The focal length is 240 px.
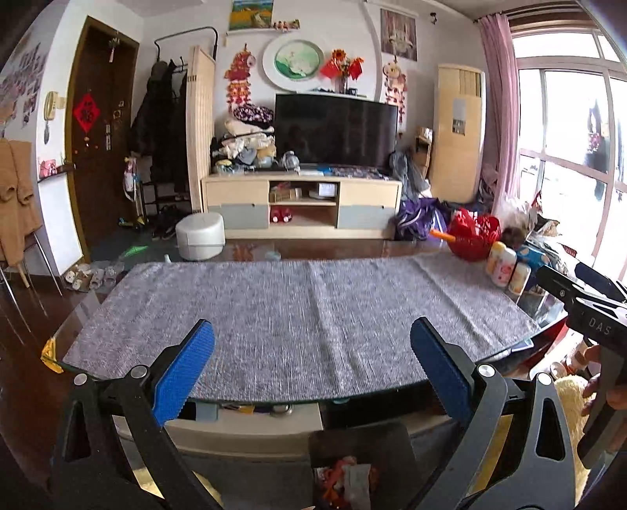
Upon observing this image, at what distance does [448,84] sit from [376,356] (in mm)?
2246

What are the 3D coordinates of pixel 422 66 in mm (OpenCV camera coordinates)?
(1087, -1870, 1712)

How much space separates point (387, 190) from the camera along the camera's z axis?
1.708 m

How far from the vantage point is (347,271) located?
59.8cm

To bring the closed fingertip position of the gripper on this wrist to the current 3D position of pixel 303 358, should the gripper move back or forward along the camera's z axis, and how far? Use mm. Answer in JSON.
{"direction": "forward", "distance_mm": 215}

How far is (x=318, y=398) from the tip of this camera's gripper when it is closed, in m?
0.219

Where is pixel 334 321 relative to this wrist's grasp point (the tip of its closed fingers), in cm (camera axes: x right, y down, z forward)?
(3.6, 9.1, 30.0)

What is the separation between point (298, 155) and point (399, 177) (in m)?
0.852

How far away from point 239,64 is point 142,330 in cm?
222.6

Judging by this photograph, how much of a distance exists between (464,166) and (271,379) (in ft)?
7.067

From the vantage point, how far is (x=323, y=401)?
0.923 ft

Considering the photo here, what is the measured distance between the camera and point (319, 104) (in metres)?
1.754

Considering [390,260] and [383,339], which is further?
[390,260]

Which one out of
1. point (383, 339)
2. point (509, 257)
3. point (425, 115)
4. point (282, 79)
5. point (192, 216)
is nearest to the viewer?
point (383, 339)

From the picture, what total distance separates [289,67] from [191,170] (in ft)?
4.169

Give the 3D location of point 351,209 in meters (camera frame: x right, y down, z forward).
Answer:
(0.269, -0.319, 1.745)

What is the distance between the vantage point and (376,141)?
1.927 metres

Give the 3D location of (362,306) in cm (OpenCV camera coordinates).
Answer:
(9.6, 10.9, 47.1)

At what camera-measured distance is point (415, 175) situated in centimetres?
183.0

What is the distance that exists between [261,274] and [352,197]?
128.8 cm

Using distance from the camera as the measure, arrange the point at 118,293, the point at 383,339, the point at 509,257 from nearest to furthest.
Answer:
the point at 383,339 → the point at 118,293 → the point at 509,257

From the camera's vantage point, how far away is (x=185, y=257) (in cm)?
63.6

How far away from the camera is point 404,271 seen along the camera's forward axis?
607 mm

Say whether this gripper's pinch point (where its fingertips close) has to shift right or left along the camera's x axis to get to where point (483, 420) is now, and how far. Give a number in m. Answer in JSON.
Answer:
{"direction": "right", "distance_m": 0.048}

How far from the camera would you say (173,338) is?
0.350 meters

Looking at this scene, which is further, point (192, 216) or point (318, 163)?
point (318, 163)

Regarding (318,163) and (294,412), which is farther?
(318,163)
